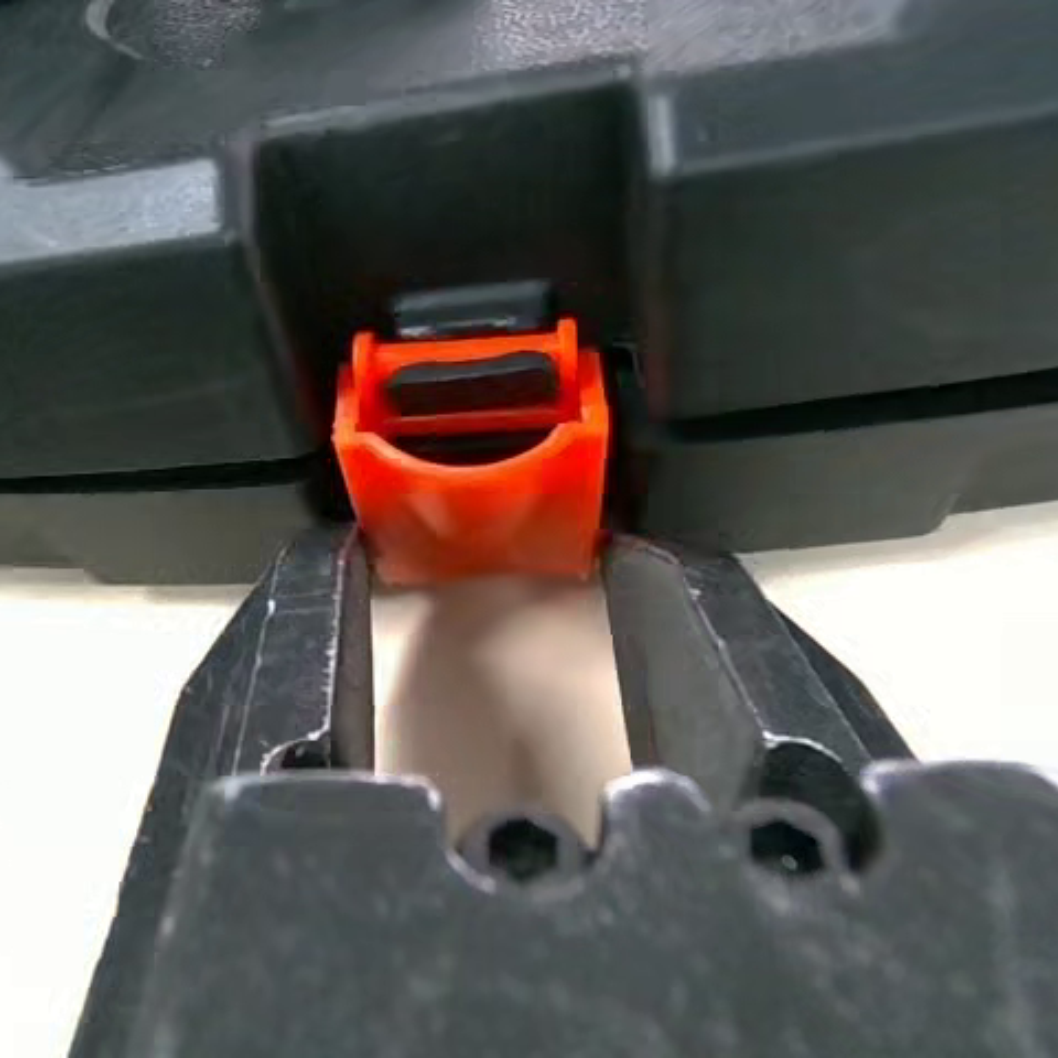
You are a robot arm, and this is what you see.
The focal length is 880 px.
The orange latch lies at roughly nine centimetres from the camera.
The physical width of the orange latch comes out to three centimetres.
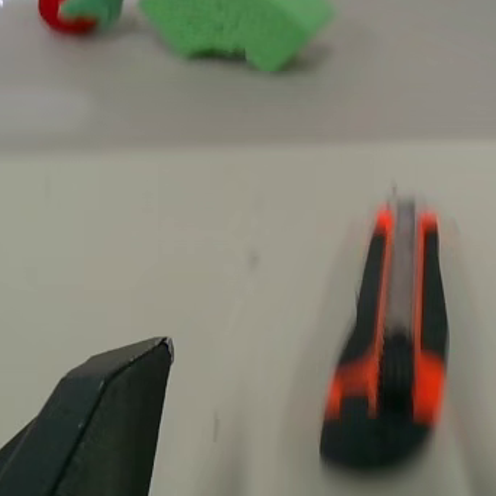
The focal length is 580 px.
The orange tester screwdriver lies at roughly seventeen centimetres from the camera.
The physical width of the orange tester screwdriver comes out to three centimetres.
